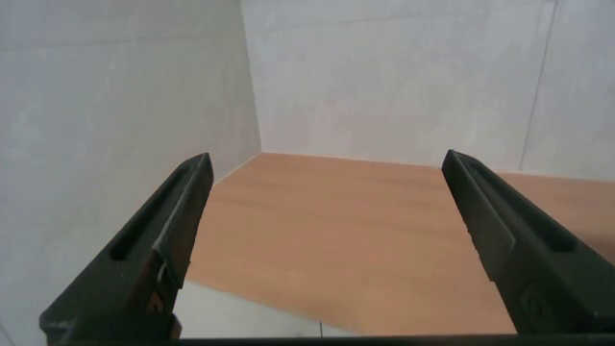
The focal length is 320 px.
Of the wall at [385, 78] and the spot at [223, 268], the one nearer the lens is the spot at [223, 268].
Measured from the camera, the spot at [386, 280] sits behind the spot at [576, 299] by seventeen inches.
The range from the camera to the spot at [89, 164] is twenty-three inches.
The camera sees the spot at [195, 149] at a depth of thirty-two inches.
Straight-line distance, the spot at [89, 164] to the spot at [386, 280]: twenty-three inches.
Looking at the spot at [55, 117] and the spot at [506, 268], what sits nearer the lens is the spot at [506, 268].
